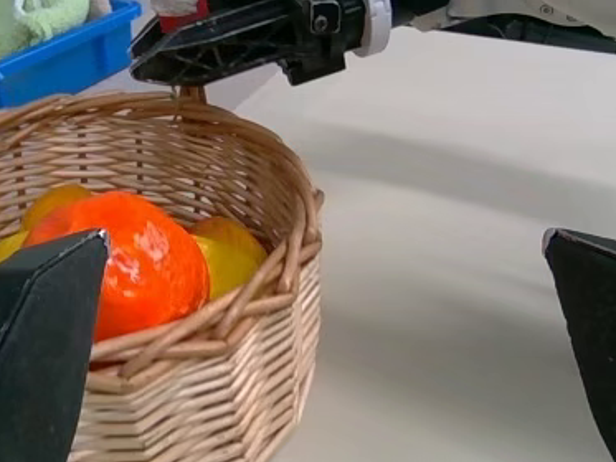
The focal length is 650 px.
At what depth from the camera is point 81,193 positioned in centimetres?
34.3

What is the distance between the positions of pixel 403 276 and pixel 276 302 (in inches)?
6.48

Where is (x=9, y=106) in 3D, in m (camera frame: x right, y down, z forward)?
(-0.246, -0.103, 0.519)

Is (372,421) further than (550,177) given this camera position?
No

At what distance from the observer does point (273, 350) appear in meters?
0.245

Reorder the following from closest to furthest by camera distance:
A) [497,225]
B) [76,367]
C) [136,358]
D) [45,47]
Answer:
1. [76,367]
2. [136,358]
3. [497,225]
4. [45,47]

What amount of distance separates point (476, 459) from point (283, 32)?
0.659ft

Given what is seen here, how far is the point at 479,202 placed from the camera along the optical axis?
17.42 inches

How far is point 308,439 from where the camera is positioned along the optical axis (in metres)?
0.288

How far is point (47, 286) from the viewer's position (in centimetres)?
7.8

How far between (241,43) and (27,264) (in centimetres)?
21.5

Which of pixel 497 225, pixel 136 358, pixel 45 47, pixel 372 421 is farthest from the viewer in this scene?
pixel 45 47

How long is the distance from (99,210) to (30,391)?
0.528 feet

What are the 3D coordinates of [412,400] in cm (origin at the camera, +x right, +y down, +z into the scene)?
(4.8, 7.9, 30.6)

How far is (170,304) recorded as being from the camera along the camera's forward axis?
21.9cm

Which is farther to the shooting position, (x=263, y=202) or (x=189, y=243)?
(x=263, y=202)

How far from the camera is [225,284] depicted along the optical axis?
281 millimetres

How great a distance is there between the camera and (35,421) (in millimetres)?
72

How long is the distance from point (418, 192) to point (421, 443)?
206mm

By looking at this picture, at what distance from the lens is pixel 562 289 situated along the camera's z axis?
99 mm

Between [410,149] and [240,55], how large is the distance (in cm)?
24.4

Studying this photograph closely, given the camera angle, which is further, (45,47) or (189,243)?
(45,47)

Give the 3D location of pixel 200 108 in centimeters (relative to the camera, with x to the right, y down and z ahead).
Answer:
(-5.5, -6.2, 32.7)
